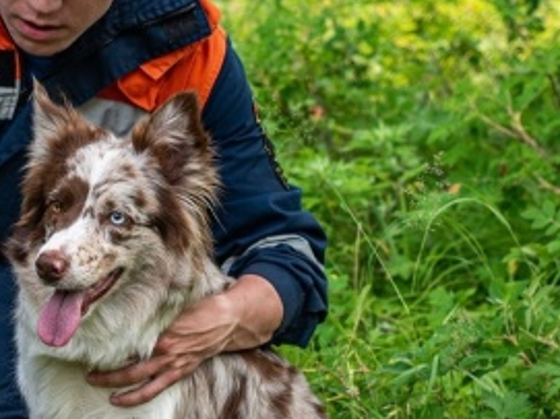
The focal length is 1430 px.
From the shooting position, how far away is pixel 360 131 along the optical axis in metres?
5.03

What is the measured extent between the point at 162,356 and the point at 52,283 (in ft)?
1.22

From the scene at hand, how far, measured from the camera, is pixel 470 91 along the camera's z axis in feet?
17.8

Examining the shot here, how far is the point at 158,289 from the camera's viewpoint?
300cm

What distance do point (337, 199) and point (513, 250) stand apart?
0.60m

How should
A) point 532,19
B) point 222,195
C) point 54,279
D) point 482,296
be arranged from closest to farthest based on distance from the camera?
1. point 54,279
2. point 222,195
3. point 482,296
4. point 532,19

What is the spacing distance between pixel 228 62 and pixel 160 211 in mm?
568

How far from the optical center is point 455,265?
15.4 ft

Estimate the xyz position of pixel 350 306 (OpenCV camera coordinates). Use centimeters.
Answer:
(21, 29, 435)

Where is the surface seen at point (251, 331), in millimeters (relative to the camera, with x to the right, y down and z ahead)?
(-64, 267, 3148)

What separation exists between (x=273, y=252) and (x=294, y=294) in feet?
0.36

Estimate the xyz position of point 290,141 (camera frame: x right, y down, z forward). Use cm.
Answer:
(3, -23, 481)

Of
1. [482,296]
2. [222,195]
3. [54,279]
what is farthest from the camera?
[482,296]

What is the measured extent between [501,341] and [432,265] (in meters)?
0.90

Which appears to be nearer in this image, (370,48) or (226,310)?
(226,310)

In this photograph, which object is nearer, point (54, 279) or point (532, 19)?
point (54, 279)

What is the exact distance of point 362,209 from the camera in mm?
4753

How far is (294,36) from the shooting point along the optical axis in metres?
5.55

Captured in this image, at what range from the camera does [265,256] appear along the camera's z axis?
10.7ft

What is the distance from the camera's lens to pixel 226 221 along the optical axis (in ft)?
11.0

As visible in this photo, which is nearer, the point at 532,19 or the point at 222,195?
the point at 222,195

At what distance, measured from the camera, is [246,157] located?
334 cm

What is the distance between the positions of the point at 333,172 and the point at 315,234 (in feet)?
3.56
